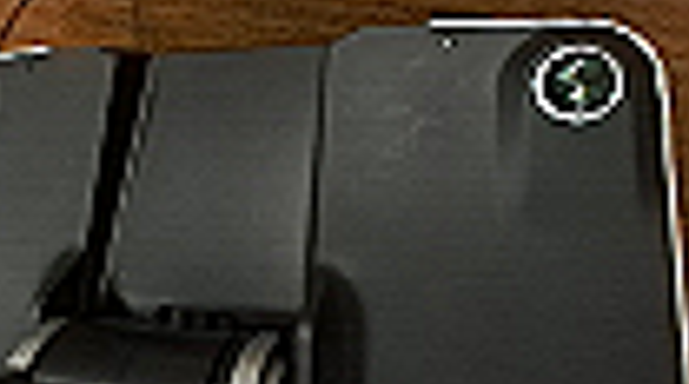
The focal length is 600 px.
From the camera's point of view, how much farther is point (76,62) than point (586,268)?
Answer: by 102 mm
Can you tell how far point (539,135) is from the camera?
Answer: Its depth is about 427 mm.
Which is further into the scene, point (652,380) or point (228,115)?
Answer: Looks like point (228,115).
